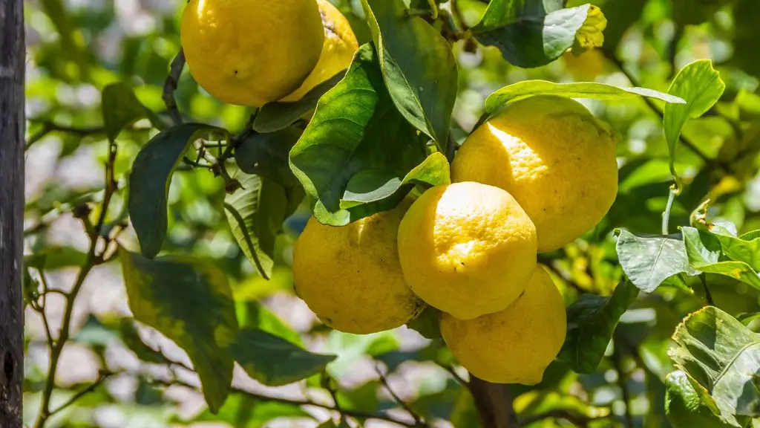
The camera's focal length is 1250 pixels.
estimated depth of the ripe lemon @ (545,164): 58.7 centimetres
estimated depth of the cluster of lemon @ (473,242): 55.2 centimetres
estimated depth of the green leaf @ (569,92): 58.8 centimetres
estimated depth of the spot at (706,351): 57.6 centimetres
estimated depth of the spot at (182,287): 75.7 centimetres
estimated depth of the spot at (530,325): 59.4 centimetres
